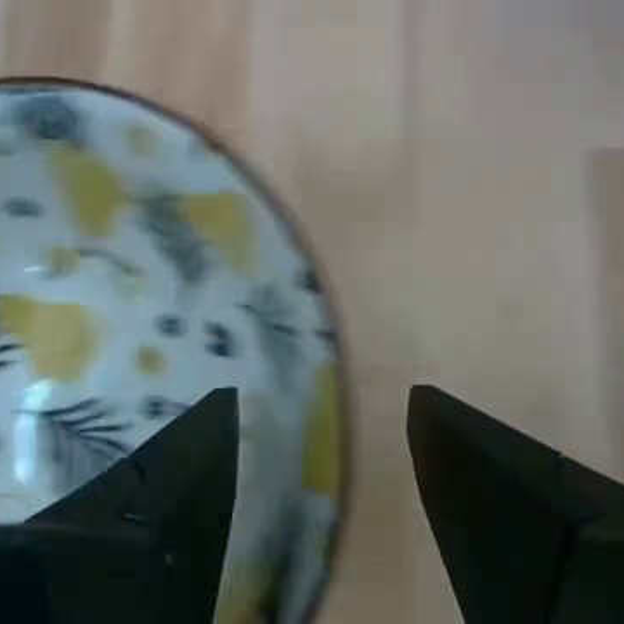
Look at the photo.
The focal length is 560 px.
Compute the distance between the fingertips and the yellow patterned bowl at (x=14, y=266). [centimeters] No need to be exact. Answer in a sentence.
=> Measured at the fingertips, my distance to the yellow patterned bowl at (x=14, y=266) is 10 cm.
